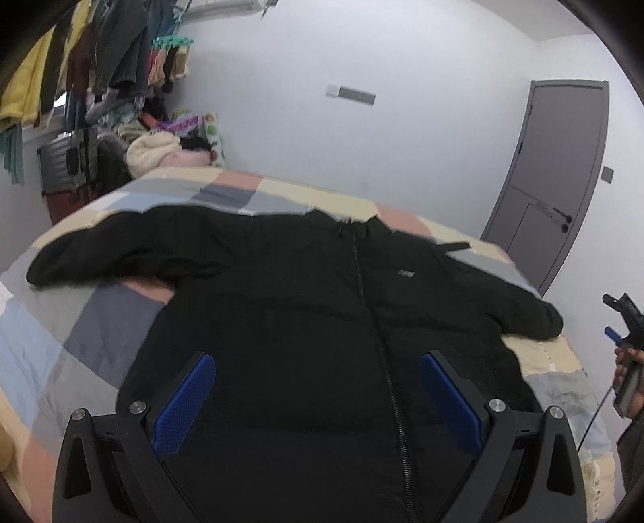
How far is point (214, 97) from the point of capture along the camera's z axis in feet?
4.609

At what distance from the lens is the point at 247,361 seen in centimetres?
25.1

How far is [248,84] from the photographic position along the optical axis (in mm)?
1345

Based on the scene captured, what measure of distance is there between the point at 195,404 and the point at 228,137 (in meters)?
2.032

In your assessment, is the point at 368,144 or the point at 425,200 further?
the point at 425,200

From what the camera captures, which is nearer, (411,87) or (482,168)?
(411,87)

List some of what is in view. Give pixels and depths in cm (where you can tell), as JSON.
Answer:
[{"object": "large black zip-up padded jacket", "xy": [314, 306], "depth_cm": 34.2}, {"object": "grey door", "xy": [556, 173]}, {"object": "suitcase", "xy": [65, 165]}, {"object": "patchwork bed", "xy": [81, 346]}]

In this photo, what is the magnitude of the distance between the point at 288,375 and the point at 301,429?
6.3 cm

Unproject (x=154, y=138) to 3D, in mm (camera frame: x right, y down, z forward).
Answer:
(-1164, -1013, 1246)

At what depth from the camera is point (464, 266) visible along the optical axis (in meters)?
0.531

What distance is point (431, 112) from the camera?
4.368 ft

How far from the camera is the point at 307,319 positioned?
319 millimetres

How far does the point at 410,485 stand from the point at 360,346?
178mm

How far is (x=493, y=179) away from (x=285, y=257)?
1.987 m

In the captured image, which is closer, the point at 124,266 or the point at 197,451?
the point at 197,451

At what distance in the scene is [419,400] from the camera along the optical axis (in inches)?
9.18

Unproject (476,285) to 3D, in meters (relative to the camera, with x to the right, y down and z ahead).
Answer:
(0.345, 0.008, 0.466)

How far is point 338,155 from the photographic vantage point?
64.54 inches
